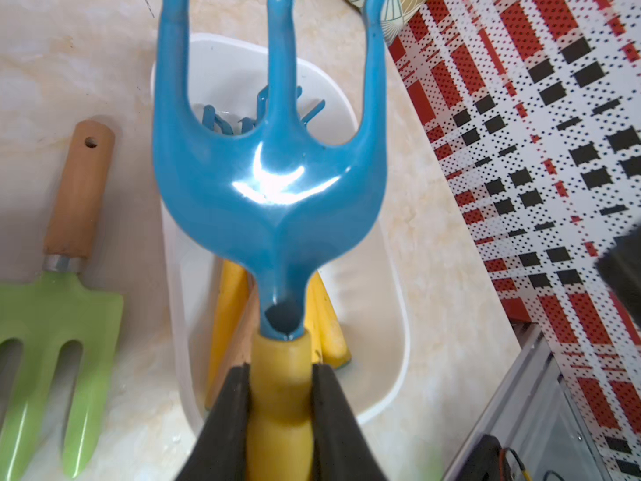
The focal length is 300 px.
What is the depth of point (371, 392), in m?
0.199
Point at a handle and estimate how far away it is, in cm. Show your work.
Position in the image: (70, 233)
Edges: (65, 256), (94, 121)
Size in the image = sqrt((94 - 65)^2 + (256 - 121)^2) = 138 px
Real size ≈ 8.0 cm
Depth = focal length * real size / size in the image = 300 * 8.0 / 138 = 17.4 cm
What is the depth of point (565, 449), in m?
0.381
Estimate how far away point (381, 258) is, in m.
0.232
